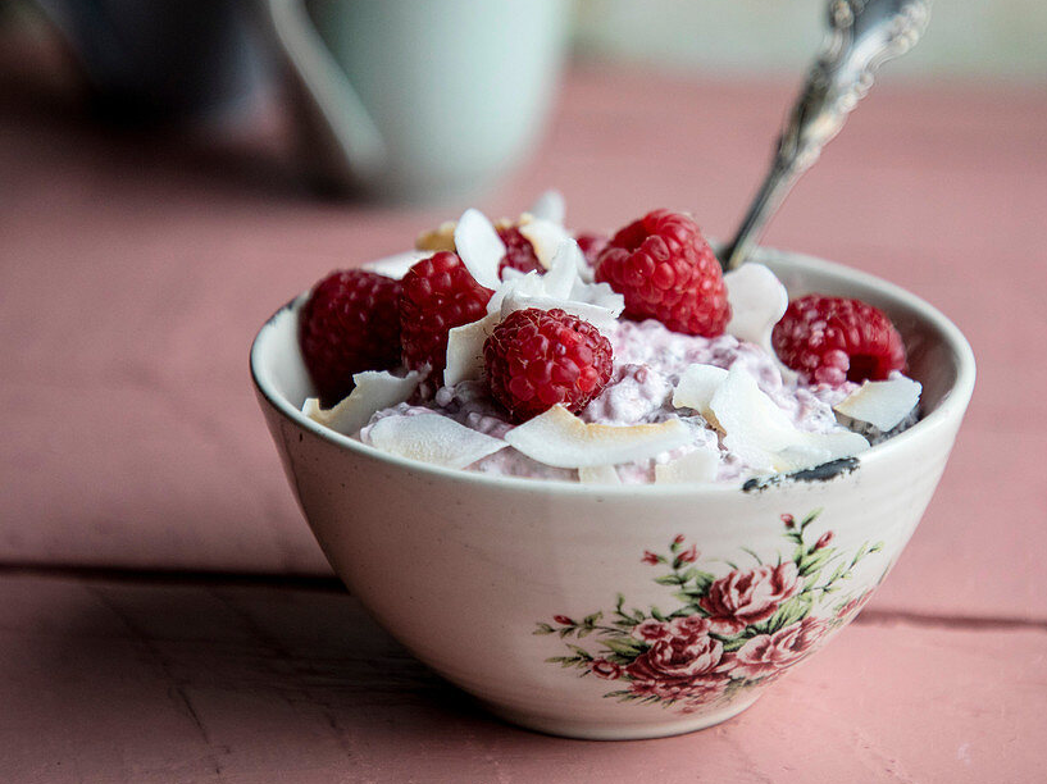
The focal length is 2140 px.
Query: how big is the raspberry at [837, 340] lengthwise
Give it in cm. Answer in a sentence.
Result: The true length of the raspberry at [837, 340], not its pixel size, is 2.4 centimetres.
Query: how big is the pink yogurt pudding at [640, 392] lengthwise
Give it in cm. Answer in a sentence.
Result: The true length of the pink yogurt pudding at [640, 392], not its pixel size, is 10.3 centimetres.
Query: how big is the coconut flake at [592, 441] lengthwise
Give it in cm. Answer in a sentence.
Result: The true length of the coconut flake at [592, 441], not its pixel size, is 3.0 centimetres.
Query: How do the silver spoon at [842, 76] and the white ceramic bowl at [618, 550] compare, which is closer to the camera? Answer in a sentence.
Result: For the silver spoon at [842, 76] versus the white ceramic bowl at [618, 550], closer to the camera is the white ceramic bowl.
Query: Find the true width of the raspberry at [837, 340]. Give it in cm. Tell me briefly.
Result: In reality, the raspberry at [837, 340] is 1.6 centimetres wide.
